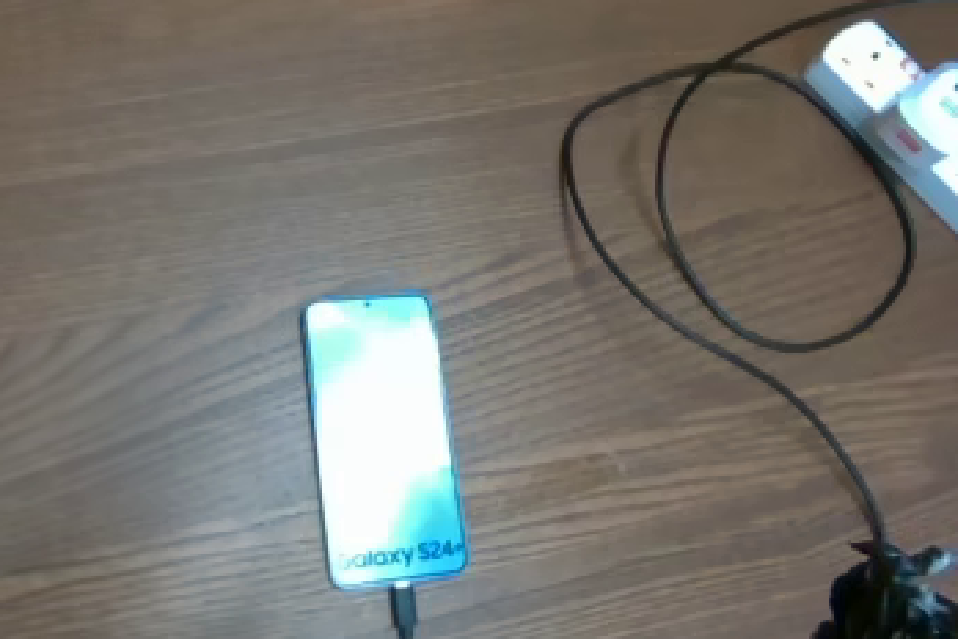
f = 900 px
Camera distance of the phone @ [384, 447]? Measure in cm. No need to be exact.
About 49cm

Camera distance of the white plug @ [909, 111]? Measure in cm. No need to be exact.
About 57cm

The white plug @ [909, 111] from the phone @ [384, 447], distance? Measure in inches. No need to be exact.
About 16in

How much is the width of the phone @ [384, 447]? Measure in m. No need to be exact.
About 0.08m

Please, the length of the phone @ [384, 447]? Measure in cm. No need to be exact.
About 16cm

